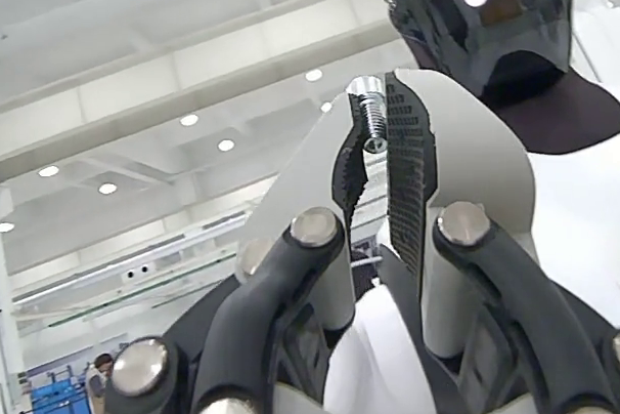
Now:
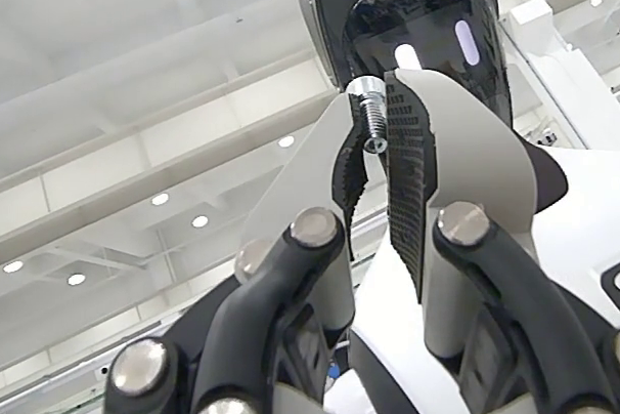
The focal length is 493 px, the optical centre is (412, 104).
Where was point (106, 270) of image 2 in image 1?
[136, 182]
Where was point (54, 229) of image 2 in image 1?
[89, 139]
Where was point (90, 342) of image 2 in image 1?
[118, 248]
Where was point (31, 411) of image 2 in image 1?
[60, 305]
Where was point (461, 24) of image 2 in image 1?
out of view
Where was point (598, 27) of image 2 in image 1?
out of view
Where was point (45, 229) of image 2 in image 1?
[81, 138]
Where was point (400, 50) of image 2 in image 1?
out of view
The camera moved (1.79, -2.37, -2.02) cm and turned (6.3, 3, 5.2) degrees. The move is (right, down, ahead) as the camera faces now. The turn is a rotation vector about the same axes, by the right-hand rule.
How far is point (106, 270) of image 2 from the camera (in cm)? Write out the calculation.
Same point in image 1: (136, 182)
Lens distortion: small
Without the rotation = (136, 182) rotated by (-6.3, -3, -5.2) degrees = (104, 270)
Parallax in x = 104 − 106 = -2 px, too small to triangulate
Depth by eye ≈ 623.9 cm
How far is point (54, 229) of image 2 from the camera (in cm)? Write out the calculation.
Same point in image 1: (89, 139)
Lens distortion: small
Without the rotation = (89, 139) rotated by (-6.3, -3, -5.2) degrees = (52, 229)
Parallax in x = 52 − 54 = -2 px, too small to triangulate
Depth by eye ≈ 486.7 cm
